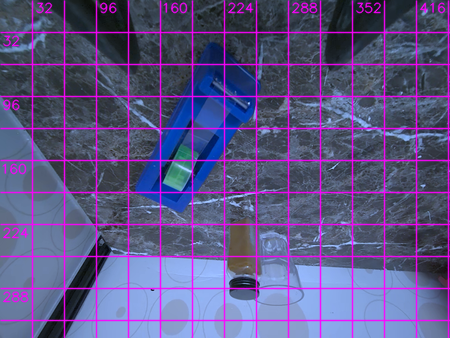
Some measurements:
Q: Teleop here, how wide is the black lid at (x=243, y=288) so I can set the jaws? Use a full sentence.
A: From the image, the width of the black lid at (x=243, y=288) is estimated at 3.9 cm.
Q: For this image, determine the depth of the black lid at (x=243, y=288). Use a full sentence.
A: The camera's distance to the black lid at (x=243, y=288) comes out to 25.2 cm.
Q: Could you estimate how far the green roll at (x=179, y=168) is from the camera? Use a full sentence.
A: From where the picture was taken, the green roll at (x=179, y=168) is about 17.3 cm away.
